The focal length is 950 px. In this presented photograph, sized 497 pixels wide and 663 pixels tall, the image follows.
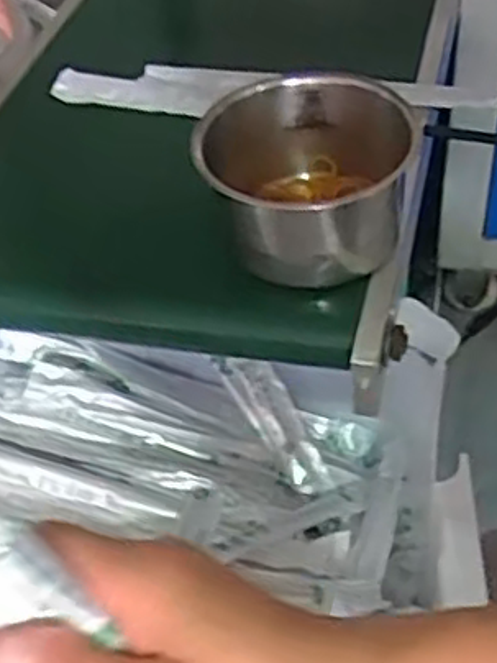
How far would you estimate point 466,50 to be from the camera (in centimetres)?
88.4

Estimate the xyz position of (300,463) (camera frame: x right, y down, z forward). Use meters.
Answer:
(0.037, 0.093, 0.677)

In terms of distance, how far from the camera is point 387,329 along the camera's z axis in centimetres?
56.2

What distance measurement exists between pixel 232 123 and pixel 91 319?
0.493 feet

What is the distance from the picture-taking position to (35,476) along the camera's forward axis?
631 mm

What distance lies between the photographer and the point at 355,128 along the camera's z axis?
613mm

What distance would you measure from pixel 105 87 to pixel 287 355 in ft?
0.963

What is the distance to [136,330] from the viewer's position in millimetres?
596

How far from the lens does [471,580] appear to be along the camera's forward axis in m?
0.503

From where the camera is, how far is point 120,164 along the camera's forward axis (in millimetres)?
767

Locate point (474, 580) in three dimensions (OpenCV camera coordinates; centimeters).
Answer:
(11.9, 13.0, 50.3)

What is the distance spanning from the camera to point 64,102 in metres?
0.742

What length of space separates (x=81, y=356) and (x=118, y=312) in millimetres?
105

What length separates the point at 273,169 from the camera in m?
0.633

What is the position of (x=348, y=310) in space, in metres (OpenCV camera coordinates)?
(0.060, -0.013, 0.568)

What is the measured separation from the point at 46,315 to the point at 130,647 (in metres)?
0.351

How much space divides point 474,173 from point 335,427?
0.381 meters
